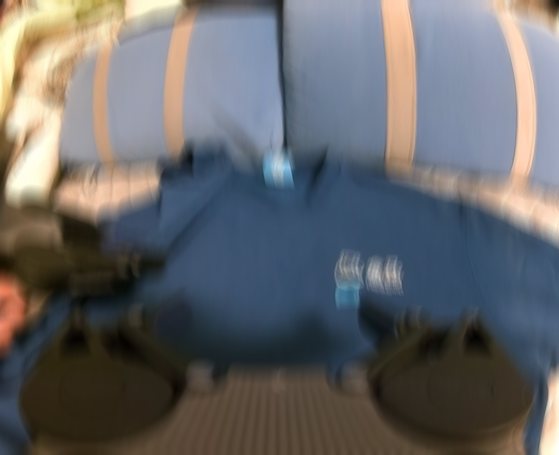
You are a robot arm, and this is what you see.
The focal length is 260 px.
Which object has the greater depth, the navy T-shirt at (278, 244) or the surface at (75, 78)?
surface at (75, 78)

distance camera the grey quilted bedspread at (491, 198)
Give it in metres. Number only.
0.259

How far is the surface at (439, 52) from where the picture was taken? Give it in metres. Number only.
0.249

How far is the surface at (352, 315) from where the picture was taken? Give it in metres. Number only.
0.184

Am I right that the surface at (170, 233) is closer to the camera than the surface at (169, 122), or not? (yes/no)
Yes.

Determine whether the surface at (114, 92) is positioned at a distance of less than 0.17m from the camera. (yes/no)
No.

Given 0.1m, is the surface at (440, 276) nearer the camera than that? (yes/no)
No.

